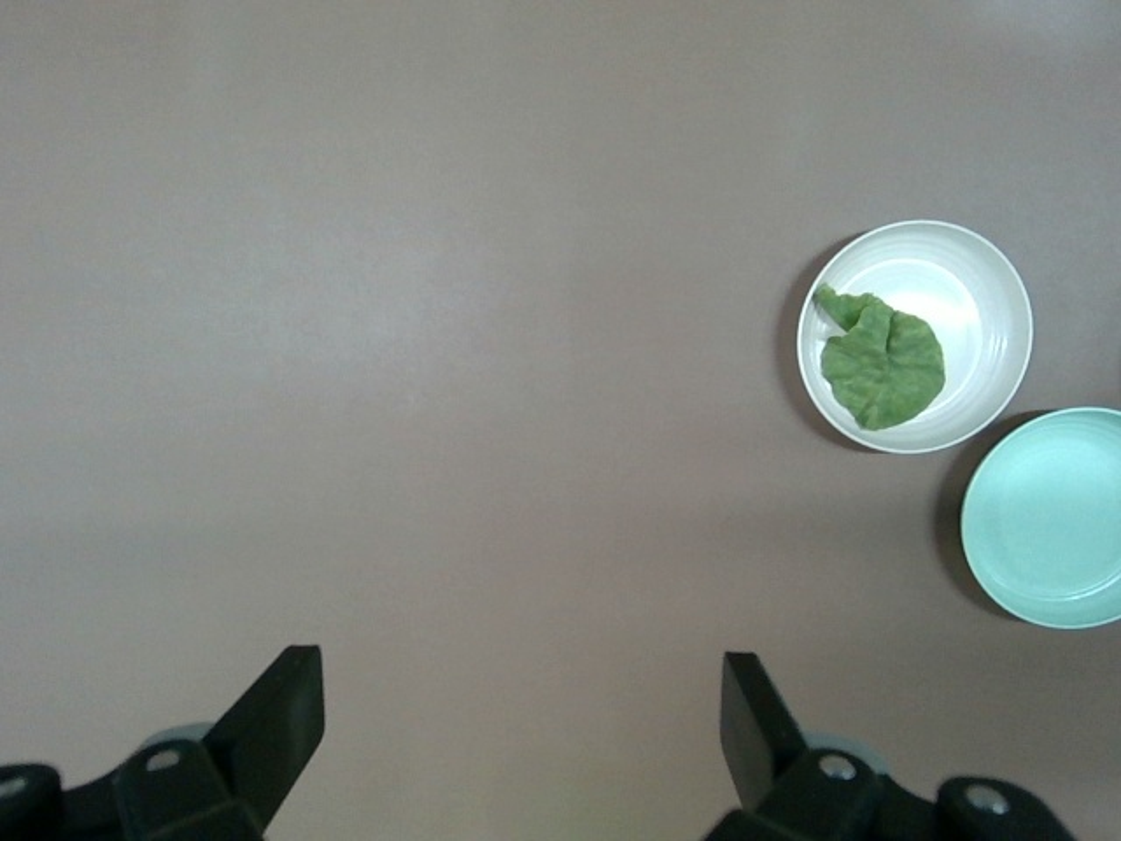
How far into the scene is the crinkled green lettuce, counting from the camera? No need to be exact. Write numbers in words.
fifty-nine centimetres
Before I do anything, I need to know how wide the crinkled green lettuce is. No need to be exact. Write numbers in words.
ten centimetres
